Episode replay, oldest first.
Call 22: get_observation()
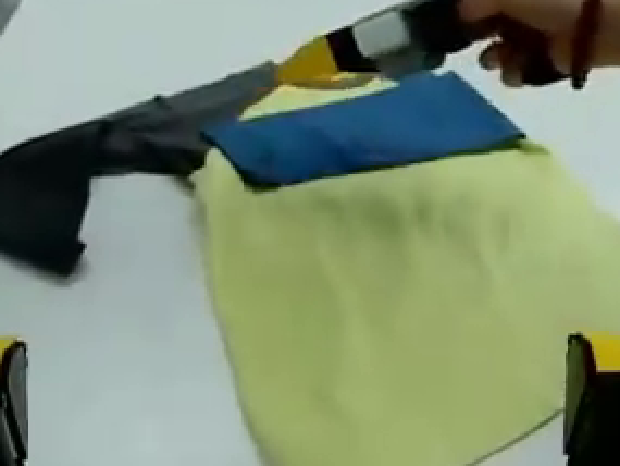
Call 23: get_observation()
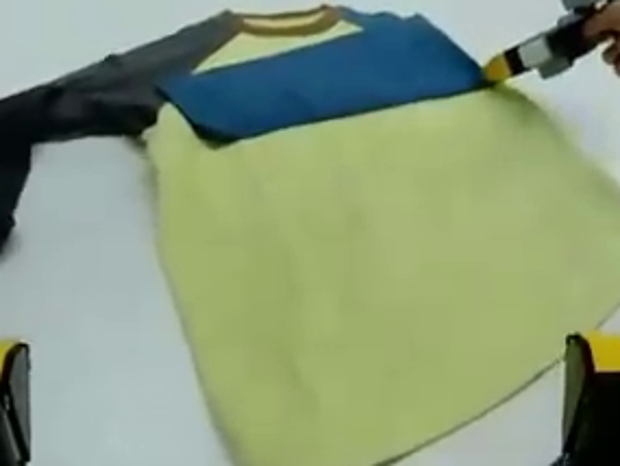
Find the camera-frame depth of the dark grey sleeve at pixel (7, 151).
about 284 millimetres
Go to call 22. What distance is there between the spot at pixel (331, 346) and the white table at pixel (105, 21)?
about 559 millimetres
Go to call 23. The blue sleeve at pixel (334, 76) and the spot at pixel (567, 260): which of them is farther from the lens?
the blue sleeve at pixel (334, 76)
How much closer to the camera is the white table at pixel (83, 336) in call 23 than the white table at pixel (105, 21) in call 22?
342 millimetres
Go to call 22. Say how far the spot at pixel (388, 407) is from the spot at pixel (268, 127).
about 266 millimetres
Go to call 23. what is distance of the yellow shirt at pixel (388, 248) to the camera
about 284 millimetres
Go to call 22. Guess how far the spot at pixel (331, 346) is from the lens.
about 265 millimetres
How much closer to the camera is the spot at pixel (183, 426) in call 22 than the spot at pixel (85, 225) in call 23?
45 millimetres
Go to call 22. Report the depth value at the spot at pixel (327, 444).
about 220 millimetres
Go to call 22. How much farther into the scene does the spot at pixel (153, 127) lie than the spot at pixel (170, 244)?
about 82 millimetres
